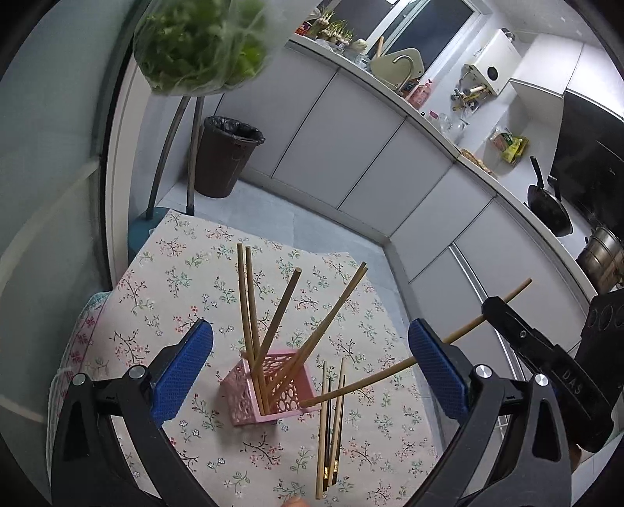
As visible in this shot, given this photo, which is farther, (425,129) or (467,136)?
(467,136)

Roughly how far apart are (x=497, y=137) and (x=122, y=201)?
6.248ft

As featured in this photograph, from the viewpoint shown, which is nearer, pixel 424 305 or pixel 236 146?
pixel 236 146

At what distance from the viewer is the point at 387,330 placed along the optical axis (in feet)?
1.737

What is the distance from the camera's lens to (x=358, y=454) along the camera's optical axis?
278 mm

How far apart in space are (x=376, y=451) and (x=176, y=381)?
393 millimetres

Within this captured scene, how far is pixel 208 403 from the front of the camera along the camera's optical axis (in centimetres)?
24.2

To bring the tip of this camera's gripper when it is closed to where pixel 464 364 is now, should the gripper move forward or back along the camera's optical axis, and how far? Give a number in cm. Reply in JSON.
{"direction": "back", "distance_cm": 6.1}

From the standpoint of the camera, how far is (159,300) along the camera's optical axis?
301mm

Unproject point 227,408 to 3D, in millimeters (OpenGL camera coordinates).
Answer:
(-109, -200, -251)

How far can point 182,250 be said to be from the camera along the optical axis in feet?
1.254

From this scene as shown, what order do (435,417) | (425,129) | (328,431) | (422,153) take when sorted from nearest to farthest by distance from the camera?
(328,431) → (435,417) → (425,129) → (422,153)

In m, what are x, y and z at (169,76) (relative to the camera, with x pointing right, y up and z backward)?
(-0.081, 0.101, -0.089)

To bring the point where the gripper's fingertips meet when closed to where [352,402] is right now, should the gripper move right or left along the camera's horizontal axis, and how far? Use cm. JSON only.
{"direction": "right", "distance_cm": 7.0}

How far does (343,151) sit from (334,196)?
0.261 m

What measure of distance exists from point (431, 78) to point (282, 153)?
1.349 meters

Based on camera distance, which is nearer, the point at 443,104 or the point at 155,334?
the point at 155,334

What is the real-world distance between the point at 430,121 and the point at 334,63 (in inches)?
38.31

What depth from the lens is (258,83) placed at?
84.8 centimetres

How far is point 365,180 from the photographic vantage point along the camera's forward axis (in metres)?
1.208

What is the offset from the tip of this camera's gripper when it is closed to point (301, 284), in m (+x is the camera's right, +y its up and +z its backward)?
(-0.021, -0.024, -0.350)

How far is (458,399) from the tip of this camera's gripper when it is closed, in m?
0.088

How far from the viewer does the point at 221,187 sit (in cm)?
95.0

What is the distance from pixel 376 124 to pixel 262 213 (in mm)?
694

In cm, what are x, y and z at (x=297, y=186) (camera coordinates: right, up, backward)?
(-7.6, 35.8, -122.1)

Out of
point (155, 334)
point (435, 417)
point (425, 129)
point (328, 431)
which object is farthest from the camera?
point (425, 129)

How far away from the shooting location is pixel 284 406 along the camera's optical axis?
265 mm
